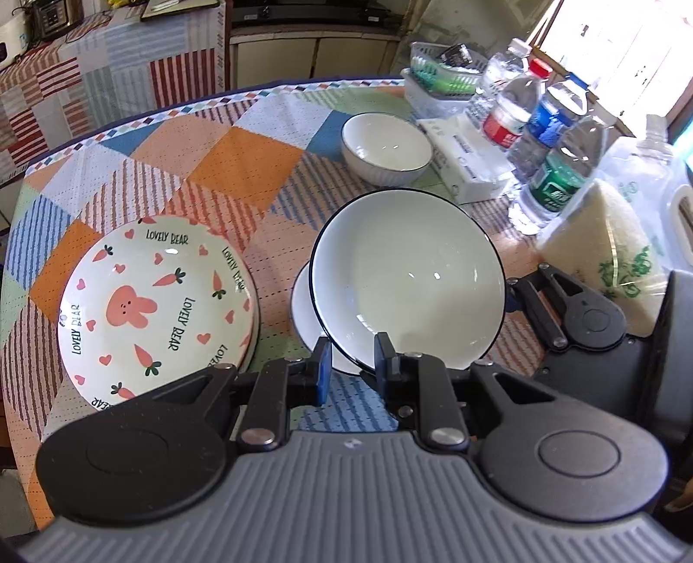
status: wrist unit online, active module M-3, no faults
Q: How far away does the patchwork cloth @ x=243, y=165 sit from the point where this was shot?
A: 15.5 inches.
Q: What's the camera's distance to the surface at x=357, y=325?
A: 6.5 inches.
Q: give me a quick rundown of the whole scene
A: A black gripper is reaching over a table covered in a patchwork-pattern cloth, with a dark-rimmed white bowl at its jaws. A plate with carrots and hearts sits on the left, and a smaller white bowl is behind. Plastic bottles, a basket and a clear bag of pale grains are along the right side.
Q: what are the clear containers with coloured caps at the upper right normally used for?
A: They're bottles, normally used for holding drinks such as water.
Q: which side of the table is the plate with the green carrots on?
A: left side, but the carrots are orange-red
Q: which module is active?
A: M-3
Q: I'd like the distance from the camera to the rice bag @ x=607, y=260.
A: 11.1 inches.
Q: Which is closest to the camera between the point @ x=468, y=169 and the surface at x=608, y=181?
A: The surface at x=608, y=181.
